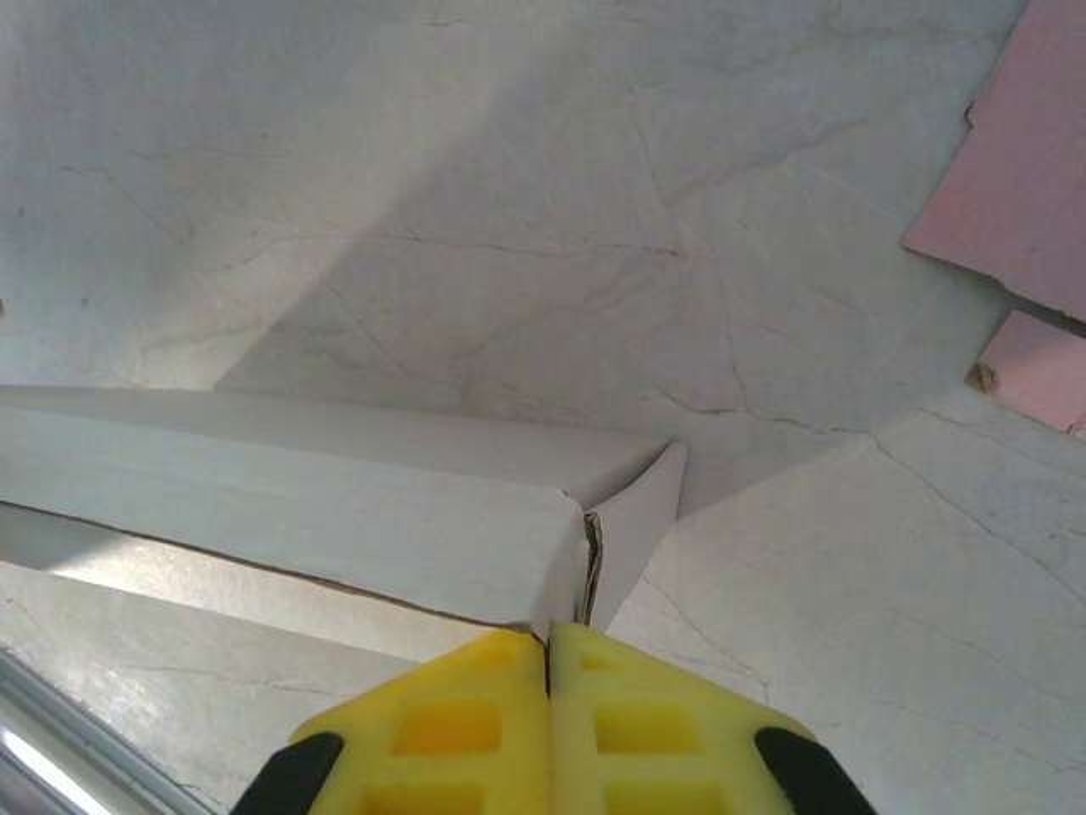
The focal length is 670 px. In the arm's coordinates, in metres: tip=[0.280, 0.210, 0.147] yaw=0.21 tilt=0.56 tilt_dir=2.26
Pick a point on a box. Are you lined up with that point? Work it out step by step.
Box: pixel (397, 533)
Spot straight below the gripper: (655, 531)
Error right in the picture ≈ -0.032 m
Error up in the picture ≈ 0.014 m
Picture right, in the arm's axes = (cos(yaw), sin(yaw)) = (cos(0.21), sin(0.21)) = (0.978, 0.208)
Picture up, in the arm's axes = (-sin(yaw), cos(yaw)) = (-0.208, 0.978)
Move = error right × picture right + error up × picture up = -0.032 × (0.978, 0.208) + 0.014 × (-0.208, 0.978) = (-0.034, 0.007) m
Goal = tip + move = (0.280, 0.210) + (-0.034, 0.007) = (0.246, 0.217) m
Length of the move = √((-0.034)² + 0.007²) = 0.035 m
Lined up (within 0.02 m)? 0.035 ≥ 0.02, so no
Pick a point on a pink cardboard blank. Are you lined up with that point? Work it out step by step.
Pink cardboard blank: pixel (1035, 364)
Spot straight below the gripper: (655, 531)
Error right in the picture ≈ 0.108 m
Error up in the picture ≈ 0.049 m
Picture right, in the arm's axes = (cos(yaw), sin(yaw)) = (cos(0.21), sin(0.21)) = (0.978, 0.208)
Picture up, in the arm's axes = (-sin(yaw), cos(yaw)) = (-0.208, 0.978)
Move = error right × picture right + error up × picture up = 0.108 × (0.978, 0.208) + 0.049 × (-0.208, 0.978) = (0.095, 0.070) m
Goal = tip + move = (0.280, 0.210) + (0.095, 0.070) = (0.375, 0.280) m
Length of the move = √(0.095² + 0.070²) = 0.118 m
Lined up (within 0.02 m)? 0.118 ≥ 0.02, so no
